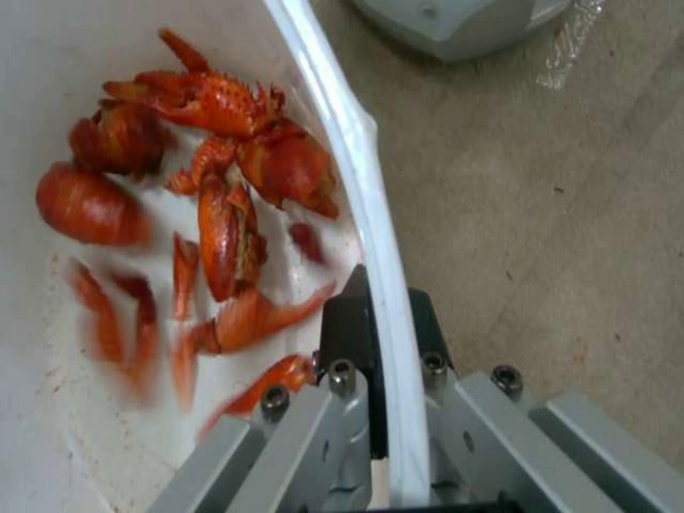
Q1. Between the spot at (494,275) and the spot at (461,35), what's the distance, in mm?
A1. Close to 354 millimeters.

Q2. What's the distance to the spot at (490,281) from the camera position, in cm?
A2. Around 71.9 centimeters.

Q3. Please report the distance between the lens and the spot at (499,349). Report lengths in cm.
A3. It's about 71.7 centimeters away.

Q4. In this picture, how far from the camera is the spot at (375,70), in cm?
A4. The depth is 76.3 centimeters.

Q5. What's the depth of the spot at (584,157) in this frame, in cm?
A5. Somewhere near 66.0 centimeters.

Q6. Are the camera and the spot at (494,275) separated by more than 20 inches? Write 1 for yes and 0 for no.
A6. 1

